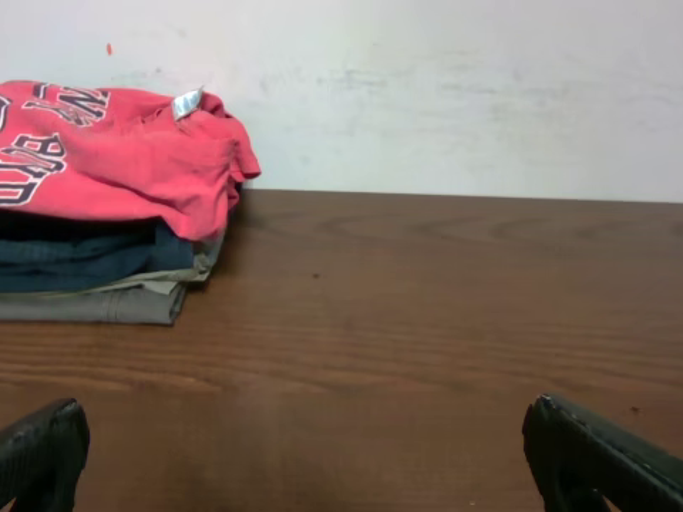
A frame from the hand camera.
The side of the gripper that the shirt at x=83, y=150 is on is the left.
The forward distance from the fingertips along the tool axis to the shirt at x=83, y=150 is 11.3 inches.
